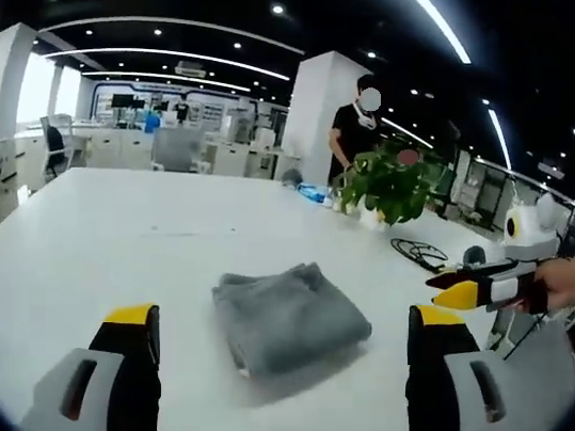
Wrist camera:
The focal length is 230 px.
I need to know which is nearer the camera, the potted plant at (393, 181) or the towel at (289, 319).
I'd say the towel.
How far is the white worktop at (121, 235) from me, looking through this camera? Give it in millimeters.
The white worktop at (121, 235) sits about 403 mm away.
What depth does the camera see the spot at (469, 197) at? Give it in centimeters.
Close to 465.2 cm.
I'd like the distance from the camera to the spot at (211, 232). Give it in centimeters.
Its depth is about 53.7 cm.
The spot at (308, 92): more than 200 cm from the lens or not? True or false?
True
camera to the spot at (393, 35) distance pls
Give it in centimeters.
Estimated at 216.3 cm.
